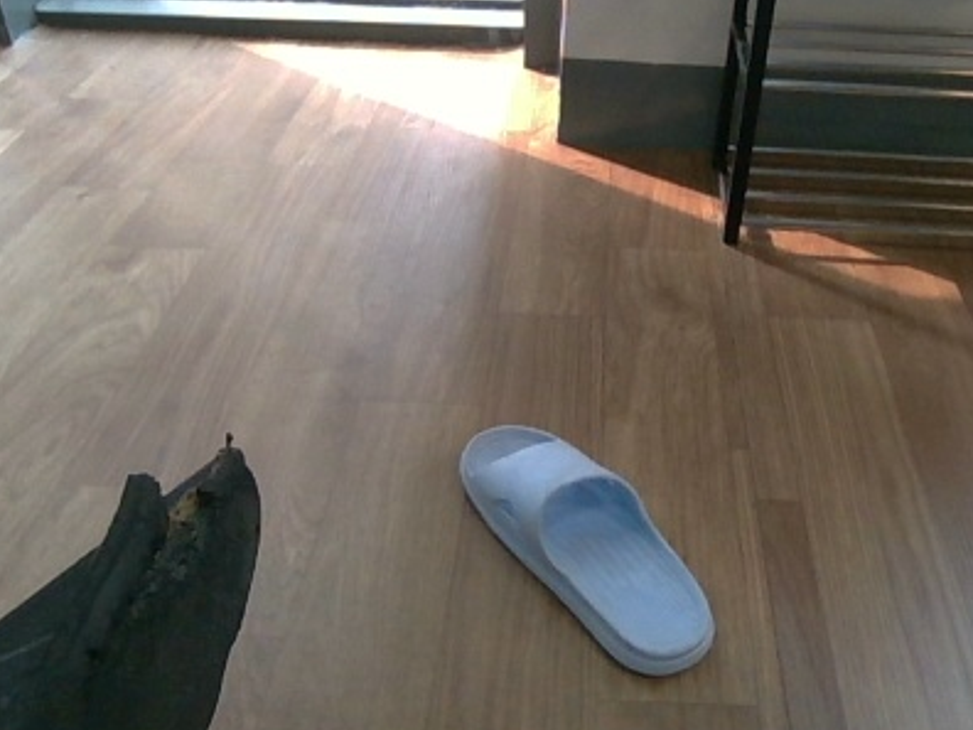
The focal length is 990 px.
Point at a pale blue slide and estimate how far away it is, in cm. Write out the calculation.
Position in the image: (573, 522)
Edges: (549, 584), (638, 499)
Apparent size = sqrt((638 - 549)^2 + (584 - 499)^2) = 123 px
Physical size: about 9.2 cm
Depth = focal length * physical size / apparent size = 990 * 9.2 / 123 = 74.0 cm
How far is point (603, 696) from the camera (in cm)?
63.0
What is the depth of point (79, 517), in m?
0.735
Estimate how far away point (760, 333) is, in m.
0.947
